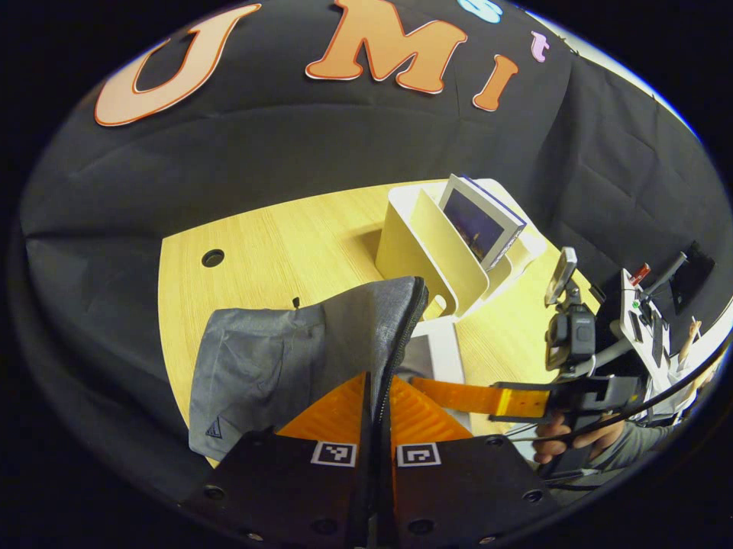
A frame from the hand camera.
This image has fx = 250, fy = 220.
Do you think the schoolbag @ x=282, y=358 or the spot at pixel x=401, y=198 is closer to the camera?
The schoolbag @ x=282, y=358.
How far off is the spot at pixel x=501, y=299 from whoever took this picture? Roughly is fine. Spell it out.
Five hundred twenty millimetres.
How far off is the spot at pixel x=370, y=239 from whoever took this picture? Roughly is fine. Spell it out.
Five hundred ninety-one millimetres.
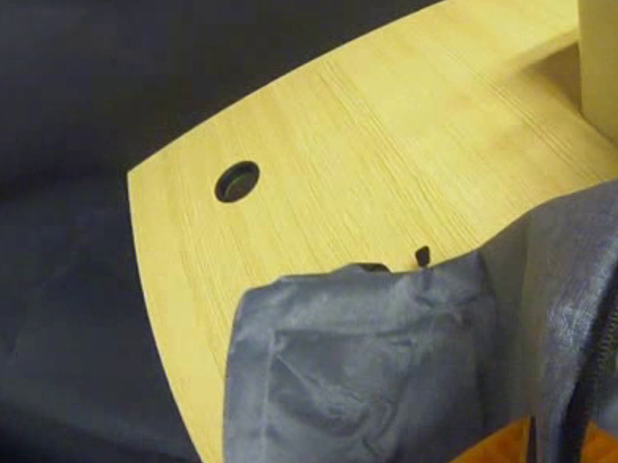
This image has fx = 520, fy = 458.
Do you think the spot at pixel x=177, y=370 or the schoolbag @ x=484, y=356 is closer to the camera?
The schoolbag @ x=484, y=356.
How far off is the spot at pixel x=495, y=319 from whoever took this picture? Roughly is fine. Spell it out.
Three hundred thirty millimetres.
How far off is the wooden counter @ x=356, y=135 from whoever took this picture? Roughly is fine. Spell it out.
Five hundred thirty-eight millimetres.
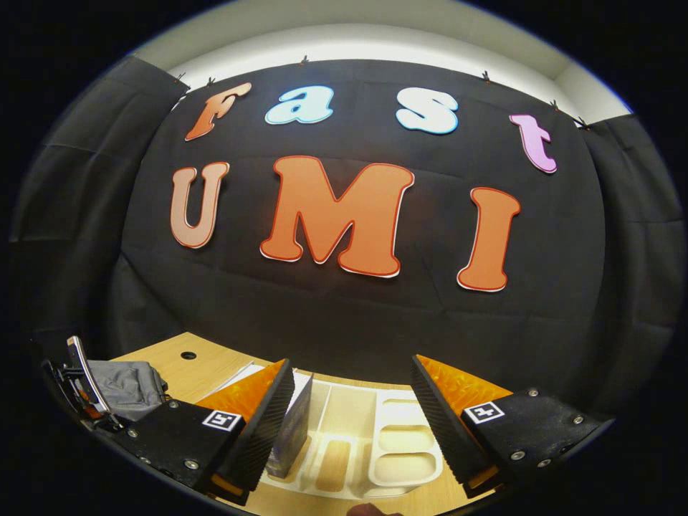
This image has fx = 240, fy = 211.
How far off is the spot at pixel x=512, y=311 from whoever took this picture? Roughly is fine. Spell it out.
Four hundred eighty-two millimetres.
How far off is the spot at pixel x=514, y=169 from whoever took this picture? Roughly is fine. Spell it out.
Four hundred forty-five millimetres.
